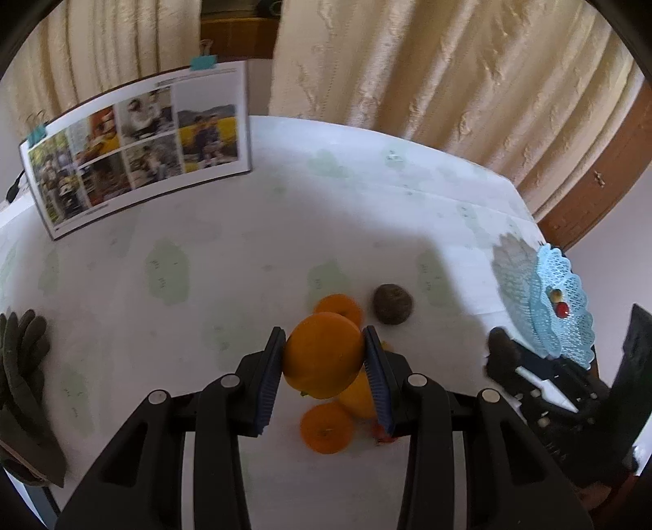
### To drag a cursor across this photo from the family photo collage to the orange at (324, 348), which way would you move the mouse, right or left?
right

### Imagine a barrier running down the right edge of the frame. Which would be nearer to it sideways, the dark brown fruit at (392, 302) or the family photo collage?
the dark brown fruit

### For the family photo collage and the orange at (324, 348) to be equally far from the camera by moving only the family photo collage, should the family photo collage go away from the camera or toward the camera?
toward the camera

### Suppose the photo is turned upside down. Does the dark brown fruit at (392, 302) end up nearer the top than the family photo collage?
yes

### Reading the image from its top edge downward, does the family photo collage come before the dark brown fruit at (392, 302)?
yes

